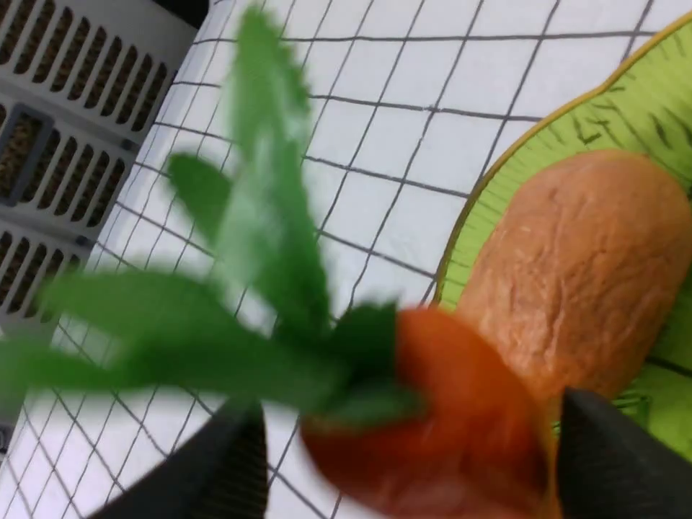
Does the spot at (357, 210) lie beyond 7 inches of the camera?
Yes
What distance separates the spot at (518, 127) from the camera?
28 centimeters
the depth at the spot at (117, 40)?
59 centimeters
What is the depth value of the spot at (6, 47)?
54 centimeters
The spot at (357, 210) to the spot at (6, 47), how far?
37 centimeters
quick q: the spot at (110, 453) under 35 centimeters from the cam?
No
